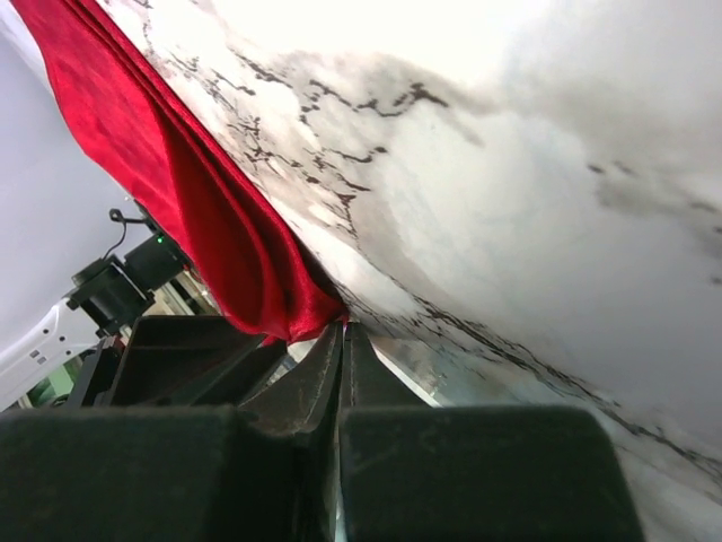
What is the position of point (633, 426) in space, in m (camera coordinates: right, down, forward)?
(0.040, 0.023, 0.065)

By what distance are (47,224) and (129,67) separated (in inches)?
30.63

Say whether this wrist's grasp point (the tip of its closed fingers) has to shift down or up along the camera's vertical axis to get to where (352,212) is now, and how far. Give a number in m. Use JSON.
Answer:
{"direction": "up", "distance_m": 0.032}

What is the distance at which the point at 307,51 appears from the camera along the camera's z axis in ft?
0.213

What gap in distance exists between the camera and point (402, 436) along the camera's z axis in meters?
0.032

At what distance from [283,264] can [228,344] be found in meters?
0.118

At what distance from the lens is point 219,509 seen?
0.113ft

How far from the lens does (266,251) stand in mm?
154

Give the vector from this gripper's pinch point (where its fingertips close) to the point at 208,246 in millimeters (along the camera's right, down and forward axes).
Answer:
(-48, -29, 5)

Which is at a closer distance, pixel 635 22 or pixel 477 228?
pixel 635 22

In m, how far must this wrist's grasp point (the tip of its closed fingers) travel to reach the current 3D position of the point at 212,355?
0.127

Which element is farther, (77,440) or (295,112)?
(295,112)

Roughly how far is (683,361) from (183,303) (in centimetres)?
281.3

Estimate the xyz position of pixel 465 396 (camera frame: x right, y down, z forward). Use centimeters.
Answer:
(2.6, 3.2, 11.4)

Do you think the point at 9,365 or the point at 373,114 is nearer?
the point at 373,114

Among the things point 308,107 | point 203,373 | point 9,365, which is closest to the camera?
point 308,107

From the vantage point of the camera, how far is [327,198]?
0.316 ft

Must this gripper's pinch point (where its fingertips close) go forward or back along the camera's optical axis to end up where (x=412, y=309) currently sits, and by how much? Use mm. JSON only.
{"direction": "back", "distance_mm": 47}

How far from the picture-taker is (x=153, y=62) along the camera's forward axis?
12.8 centimetres

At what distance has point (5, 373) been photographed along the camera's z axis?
47.2cm

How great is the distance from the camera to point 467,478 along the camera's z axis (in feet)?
0.100

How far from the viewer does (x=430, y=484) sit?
0.100 feet

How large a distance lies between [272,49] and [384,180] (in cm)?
2.8

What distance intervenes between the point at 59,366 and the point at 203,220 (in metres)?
0.490

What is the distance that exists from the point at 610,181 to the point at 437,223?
0.030 m

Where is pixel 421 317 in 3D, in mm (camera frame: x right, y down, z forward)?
(13, 10, 101)

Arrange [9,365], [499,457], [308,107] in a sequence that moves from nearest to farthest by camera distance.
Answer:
1. [499,457]
2. [308,107]
3. [9,365]
